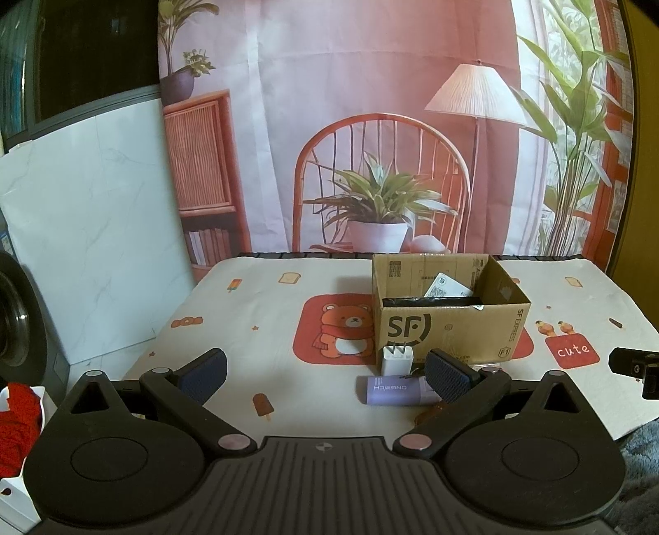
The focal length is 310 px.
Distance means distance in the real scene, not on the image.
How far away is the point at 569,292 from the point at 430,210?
381 mm

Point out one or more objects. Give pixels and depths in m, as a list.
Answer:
- desk (255, 329): 0.500 m

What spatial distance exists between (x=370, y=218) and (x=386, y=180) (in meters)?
0.099

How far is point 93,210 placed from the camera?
0.939m

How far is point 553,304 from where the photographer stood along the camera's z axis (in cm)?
48.5

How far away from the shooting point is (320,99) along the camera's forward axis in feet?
1.914

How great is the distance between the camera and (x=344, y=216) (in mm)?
718

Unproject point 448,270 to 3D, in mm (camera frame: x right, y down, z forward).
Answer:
(204, -13, 477)

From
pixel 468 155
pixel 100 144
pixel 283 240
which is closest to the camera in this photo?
pixel 468 155

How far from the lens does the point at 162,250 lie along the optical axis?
3.698ft

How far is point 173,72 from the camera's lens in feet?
1.882

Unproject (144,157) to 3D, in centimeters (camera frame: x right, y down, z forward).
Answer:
(-67.5, -45.7, 95.4)

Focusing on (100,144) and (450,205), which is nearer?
(450,205)

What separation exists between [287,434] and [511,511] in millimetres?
328

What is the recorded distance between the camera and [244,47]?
535mm

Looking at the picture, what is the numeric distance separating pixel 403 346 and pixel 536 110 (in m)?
0.616

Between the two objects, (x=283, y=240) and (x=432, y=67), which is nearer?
(x=432, y=67)

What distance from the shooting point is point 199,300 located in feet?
1.912
